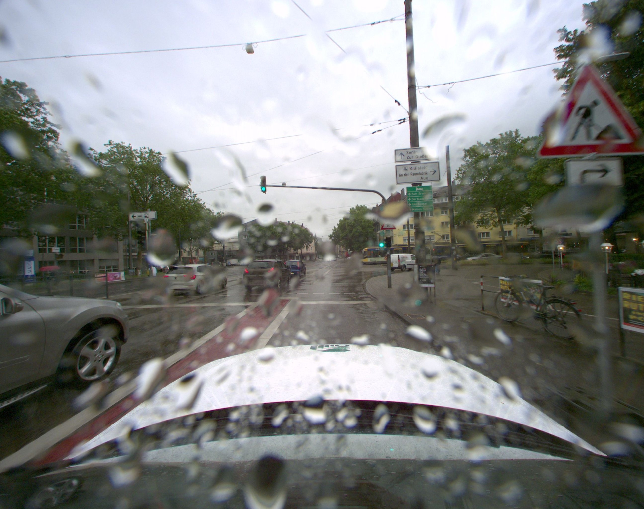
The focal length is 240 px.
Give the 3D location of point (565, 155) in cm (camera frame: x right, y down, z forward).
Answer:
(191, -77, 193)

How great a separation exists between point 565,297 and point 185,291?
1269 cm

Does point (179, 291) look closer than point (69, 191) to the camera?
Yes

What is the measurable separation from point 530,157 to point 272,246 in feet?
264

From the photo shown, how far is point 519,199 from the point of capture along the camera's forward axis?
1213 inches

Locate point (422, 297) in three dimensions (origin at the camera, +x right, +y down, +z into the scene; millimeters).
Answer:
(3627, 1658, 9053)

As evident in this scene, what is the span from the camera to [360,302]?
341 inches

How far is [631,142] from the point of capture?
1.91 m

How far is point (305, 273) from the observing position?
2336cm

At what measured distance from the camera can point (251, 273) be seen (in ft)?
38.5

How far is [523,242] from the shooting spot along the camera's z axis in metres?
40.1

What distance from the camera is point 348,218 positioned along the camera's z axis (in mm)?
71894

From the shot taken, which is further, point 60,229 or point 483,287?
point 60,229

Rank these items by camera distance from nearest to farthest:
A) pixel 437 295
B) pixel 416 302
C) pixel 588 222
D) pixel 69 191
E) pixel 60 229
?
pixel 416 302
pixel 437 295
pixel 588 222
pixel 69 191
pixel 60 229

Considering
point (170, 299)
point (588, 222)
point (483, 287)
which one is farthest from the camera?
point (588, 222)

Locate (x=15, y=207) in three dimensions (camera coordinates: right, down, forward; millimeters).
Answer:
(-39572, -5774, 30639)

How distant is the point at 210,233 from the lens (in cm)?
7501

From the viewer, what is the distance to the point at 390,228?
1293cm

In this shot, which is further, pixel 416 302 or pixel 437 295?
pixel 437 295

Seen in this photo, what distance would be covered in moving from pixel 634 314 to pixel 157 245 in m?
16.6

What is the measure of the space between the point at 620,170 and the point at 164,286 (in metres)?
22.9

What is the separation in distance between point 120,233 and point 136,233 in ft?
30.0

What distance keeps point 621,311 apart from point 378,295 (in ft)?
22.4
